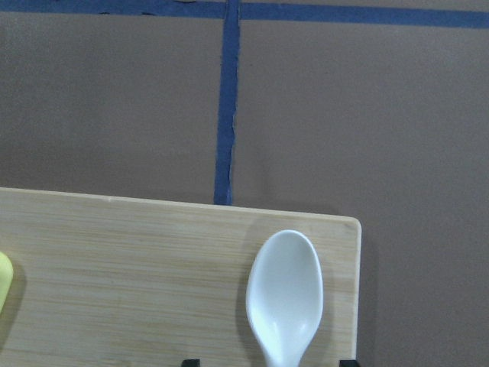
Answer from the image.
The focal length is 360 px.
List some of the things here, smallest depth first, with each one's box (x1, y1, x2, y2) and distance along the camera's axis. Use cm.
- white spoon: [246, 230, 323, 367]; 15.6 cm
- yellow object: [0, 252, 14, 312]; 16.2 cm
- wooden cutting board: [0, 188, 361, 367]; 16.7 cm
- blue tape: [214, 0, 240, 205]; 19.6 cm
- blue tape: [241, 3, 489, 28]; 19.7 cm

